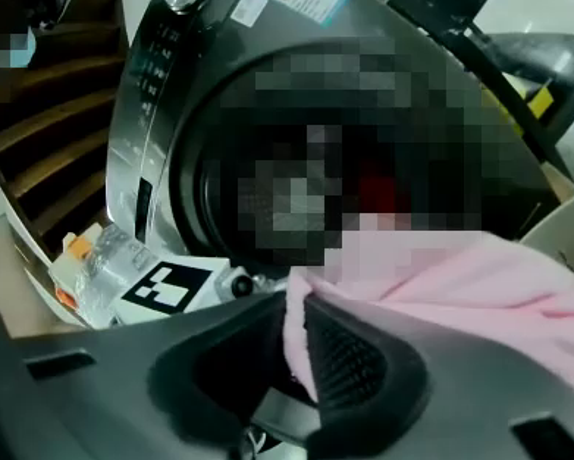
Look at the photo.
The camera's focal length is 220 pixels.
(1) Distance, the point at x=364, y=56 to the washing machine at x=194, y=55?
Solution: 211 mm
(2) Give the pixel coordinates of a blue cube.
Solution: I'd need a view that shows the blue cube, and this one doesn't.
